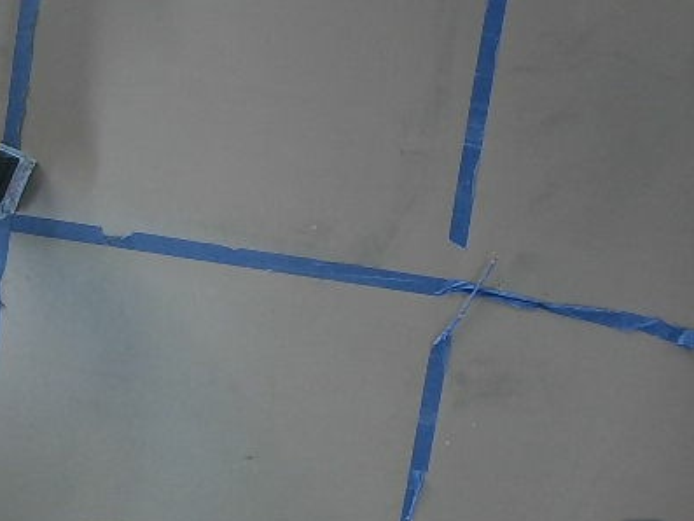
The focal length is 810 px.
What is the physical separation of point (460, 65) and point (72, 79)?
20.4 cm

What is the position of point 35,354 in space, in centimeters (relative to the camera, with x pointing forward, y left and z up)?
(43.4, 16.9, -5.1)

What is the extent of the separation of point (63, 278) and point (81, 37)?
0.421ft

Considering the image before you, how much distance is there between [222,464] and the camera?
442mm

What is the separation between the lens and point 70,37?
41.9cm

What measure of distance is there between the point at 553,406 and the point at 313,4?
0.813 feet

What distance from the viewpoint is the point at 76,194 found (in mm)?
426

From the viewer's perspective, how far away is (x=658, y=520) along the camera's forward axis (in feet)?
1.476

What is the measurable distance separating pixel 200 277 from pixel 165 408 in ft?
0.245

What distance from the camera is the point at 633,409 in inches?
17.47

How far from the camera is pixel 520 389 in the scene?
44.1cm

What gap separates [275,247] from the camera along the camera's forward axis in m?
0.431

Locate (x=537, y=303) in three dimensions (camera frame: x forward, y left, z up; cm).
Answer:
(43.7, -10.1, -2.3)

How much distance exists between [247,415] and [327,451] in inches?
1.89

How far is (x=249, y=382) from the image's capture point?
0.438 meters

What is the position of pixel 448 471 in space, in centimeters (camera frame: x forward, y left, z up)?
(44.5, -5.5, -11.4)

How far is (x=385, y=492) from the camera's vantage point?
0.445 metres

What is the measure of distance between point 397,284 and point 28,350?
0.203m
